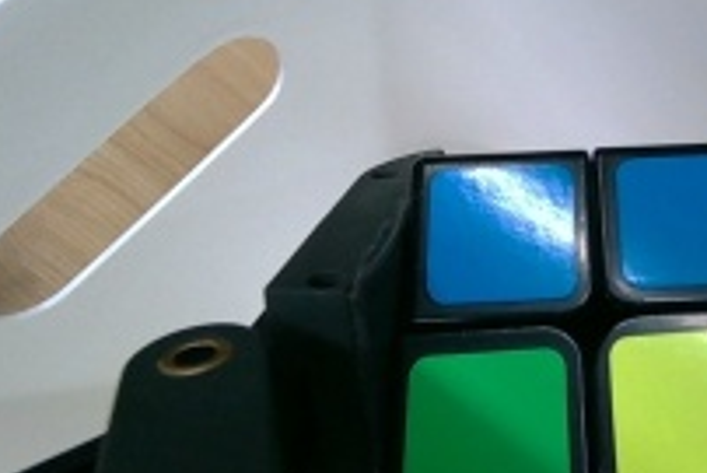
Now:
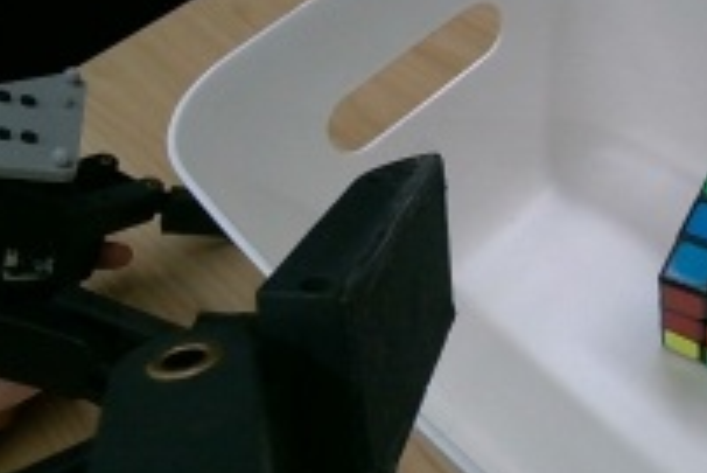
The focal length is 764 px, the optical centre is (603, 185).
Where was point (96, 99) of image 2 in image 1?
out of view
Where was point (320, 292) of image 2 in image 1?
on the gripper
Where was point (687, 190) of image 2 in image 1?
hidden
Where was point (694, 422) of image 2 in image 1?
out of view
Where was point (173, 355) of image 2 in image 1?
on the gripper
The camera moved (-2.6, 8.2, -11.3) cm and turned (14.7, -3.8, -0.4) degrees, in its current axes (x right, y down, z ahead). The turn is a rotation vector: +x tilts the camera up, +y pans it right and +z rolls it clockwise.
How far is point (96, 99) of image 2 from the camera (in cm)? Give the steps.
In image 1: out of view, so can't triangulate
Depth: about 45.5 cm
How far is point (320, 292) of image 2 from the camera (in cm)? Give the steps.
In image 1: it moves with the camera, so can't triangulate
Depth: about 6.9 cm
